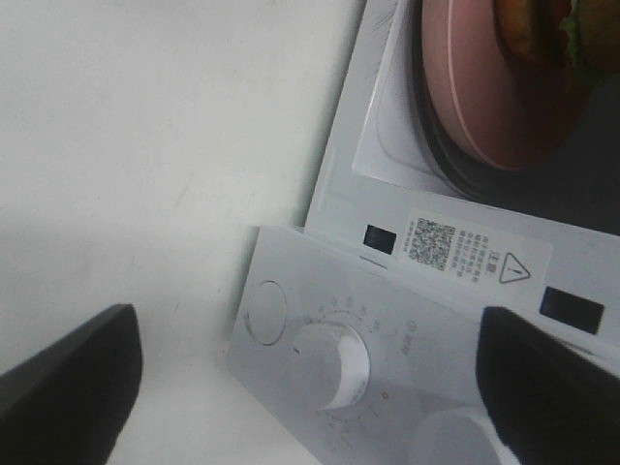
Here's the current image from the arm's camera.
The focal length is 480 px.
What's the image-vertical offset of the white knob @ (335, 363) from the gripper's line in the wrist camera?
=> 0.06 m down
Which way should the end effector shift to line up with the white knob @ (335, 363), left or right?
=> right
Is the white knob @ (335, 363) beyond where the jaws end up after a 0.05 m advance along their pointing direction?
=> yes
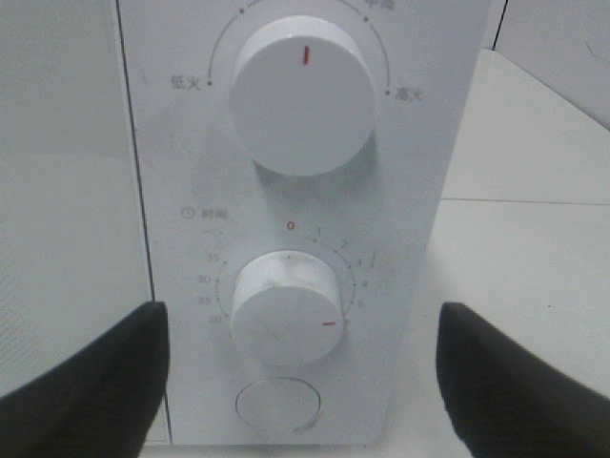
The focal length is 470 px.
What's the image-vertical offset of the round button from the gripper's line in the wrist camera?
=> 0.07 m down
Which way should the end effector shift to line up with the round button, left or right?
=> left
Is the round button beyond where the jaws end up after a 0.028 m advance along their pointing direction?
=> yes
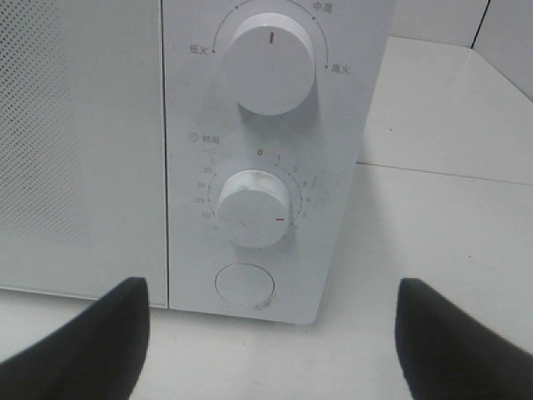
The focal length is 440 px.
Which way should the end effector shift to line up with the round button, left or right?
=> left
Is the round button beyond where the jaws end up after a 0.089 m advance along their pointing direction?
=> yes
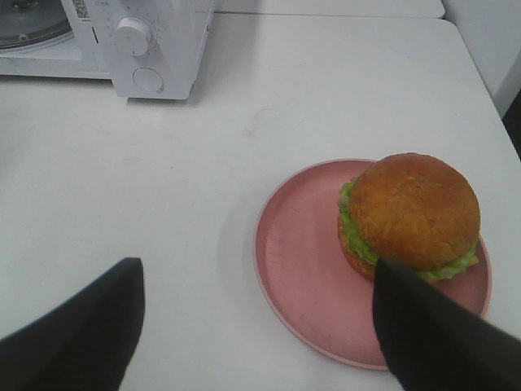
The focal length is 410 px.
Which way should the end effector shift to line up with the pink plate @ (302, 269), left or right?
=> right
Is the pink plate @ (302, 269) beyond where the jaws end up after a 0.43 m advance along their pointing direction?
=> no
